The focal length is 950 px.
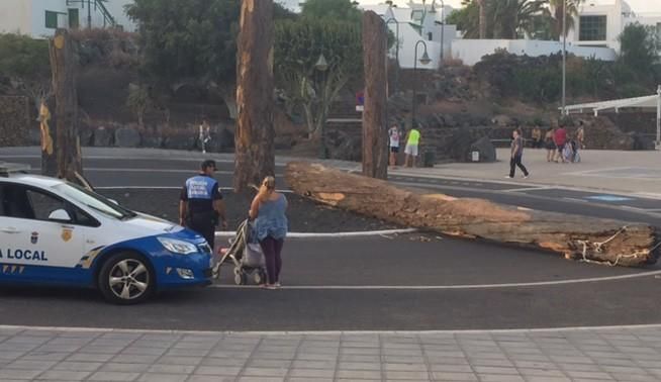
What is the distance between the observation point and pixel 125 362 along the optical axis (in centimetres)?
720

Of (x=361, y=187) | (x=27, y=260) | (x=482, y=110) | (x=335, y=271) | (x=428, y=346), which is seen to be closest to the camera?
(x=428, y=346)

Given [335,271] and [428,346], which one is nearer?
[428,346]

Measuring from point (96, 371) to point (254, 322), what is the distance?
2.65 metres

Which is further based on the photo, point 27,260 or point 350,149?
point 350,149

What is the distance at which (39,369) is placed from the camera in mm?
6906

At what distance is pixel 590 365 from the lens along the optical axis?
7.59 metres

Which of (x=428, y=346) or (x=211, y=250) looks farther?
(x=211, y=250)

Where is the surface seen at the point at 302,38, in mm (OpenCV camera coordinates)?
(-1356, -7421, 46219)

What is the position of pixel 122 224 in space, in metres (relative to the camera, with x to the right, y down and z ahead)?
(-2.22, 0.36, 10.15)

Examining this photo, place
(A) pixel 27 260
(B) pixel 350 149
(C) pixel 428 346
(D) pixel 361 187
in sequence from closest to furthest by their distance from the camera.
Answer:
(C) pixel 428 346
(A) pixel 27 260
(D) pixel 361 187
(B) pixel 350 149

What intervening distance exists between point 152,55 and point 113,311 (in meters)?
45.2

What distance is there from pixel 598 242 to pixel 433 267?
8.30ft

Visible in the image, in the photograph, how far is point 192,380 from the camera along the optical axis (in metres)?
6.77

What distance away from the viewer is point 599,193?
27.0 metres

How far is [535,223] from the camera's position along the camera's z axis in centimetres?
1488

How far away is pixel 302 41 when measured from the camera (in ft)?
152

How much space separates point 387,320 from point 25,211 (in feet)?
13.5

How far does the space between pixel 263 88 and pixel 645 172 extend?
20.3 metres

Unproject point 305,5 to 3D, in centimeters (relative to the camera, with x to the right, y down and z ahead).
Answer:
(-188, -1408, 7194)

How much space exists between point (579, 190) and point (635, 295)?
16.6 m

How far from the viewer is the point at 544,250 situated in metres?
15.0

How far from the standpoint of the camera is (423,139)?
42.3 meters
